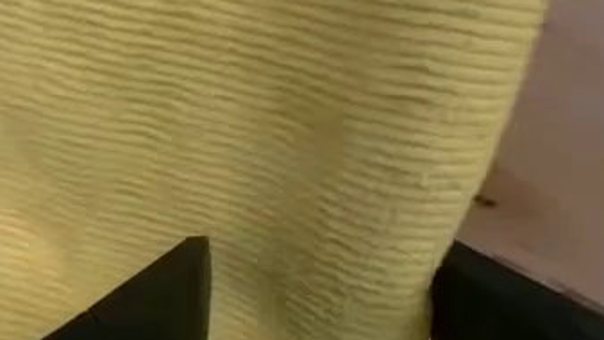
In camera coordinates, pixel [256, 335] has a depth of 124 mm.
From the viewpoint of this photo, pixel [585, 81] is 103 mm away.
Relative to the camera, pixel [118, 86] sits at a depth of 111 mm.
Pixel [118, 86] lies at a distance from pixel [526, 201] of about 80 mm.
The actual distance between pixel [256, 335] and pixel [320, 178] is close to 40 mm.
